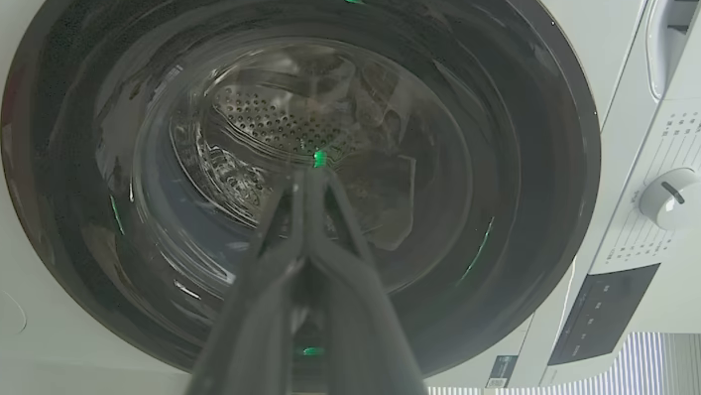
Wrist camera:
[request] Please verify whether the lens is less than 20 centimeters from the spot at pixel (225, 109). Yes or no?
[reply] No.
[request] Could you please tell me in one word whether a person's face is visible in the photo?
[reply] No
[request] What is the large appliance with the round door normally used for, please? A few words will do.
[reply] Washing clothes
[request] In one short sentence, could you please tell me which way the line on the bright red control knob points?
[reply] The control knob is white, not bright red.
